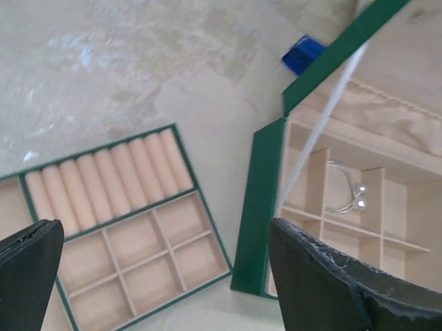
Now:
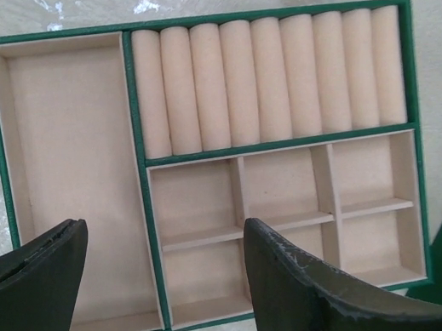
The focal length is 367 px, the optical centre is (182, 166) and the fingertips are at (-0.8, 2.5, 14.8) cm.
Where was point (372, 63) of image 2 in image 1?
[166, 160]
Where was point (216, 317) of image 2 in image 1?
[112, 329]
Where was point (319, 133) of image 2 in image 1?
[146, 204]
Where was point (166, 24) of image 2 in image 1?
[44, 165]
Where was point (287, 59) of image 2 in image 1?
[118, 169]
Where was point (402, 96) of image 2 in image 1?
[187, 173]
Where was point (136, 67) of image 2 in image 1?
[31, 194]
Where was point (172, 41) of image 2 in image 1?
[49, 175]
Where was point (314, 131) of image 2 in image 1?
[143, 204]
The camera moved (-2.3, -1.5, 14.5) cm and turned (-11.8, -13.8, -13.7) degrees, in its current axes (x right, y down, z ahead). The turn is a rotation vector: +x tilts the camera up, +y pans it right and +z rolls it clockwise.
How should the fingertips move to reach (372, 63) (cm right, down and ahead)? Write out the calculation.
Match in image 1: (166, 160)
Lens distortion: small
With the camera's turn undone = (166, 160) rotated by (11.8, 13.8, 13.7) degrees = (267, 90)
Parallax in x = 267 - 372 = -105 px
Pixels from centre = 267 - 182 = 85 px
Depth = (focal length * move right - pixels from centre * move ahead) / parallax = (367 * (-2.3) - 85 * 14.5) / (-105) = (-844.1 - 1232.5) / (-105) = -2076.6 / (-105) = 19.8 cm
Right of the camera = (x - centre x) * depth / focal length = (372 - 182) * 19.8 / 367 = 10.3 cm
Down from the camera = (y - centre y) * depth / focal length = (63 - 166) * 19.8 / 367 = -5.6 cm
From the fingertips = (right, down, depth) - fingertips = (10.3, -5.6, 19.8) - (-0.8, 2.5, 14.8) = (11.1, -8.1, 5.0) cm
Between the fingers? no
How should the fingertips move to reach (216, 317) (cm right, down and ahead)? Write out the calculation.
Match in image 1: (112, 329)
Lens distortion: small
With the camera's turn undone = (112, 329) rotated by (11.8, 13.8, 13.7) degrees = (177, 234)
Parallax in y = 234 - 317 = -83 px
Pixels from centre = 234 - 166 = 68 px
Depth = (focal length * move down - pixels from centre * move ahead) / parallax = (367 * (-1.5) - 68 * 14.5) / (-83) = (-550.5 - 986) / (-83) = -1536.5 / (-83) = 18.5 cm
Right of the camera = (x - centre x) * depth / focal length = (216 - 182) * 18.5 / 367 = 1.7 cm
Down from the camera = (y - centre y) * depth / focal length = (317 - 166) * 18.5 / 367 = 7.6 cm
From the fingertips = (right, down, depth) - fingertips = (1.7, 7.6, 18.5) - (-0.8, 2.5, 14.8) = (2.5, 5.1, 3.7) cm
Between the fingers? no
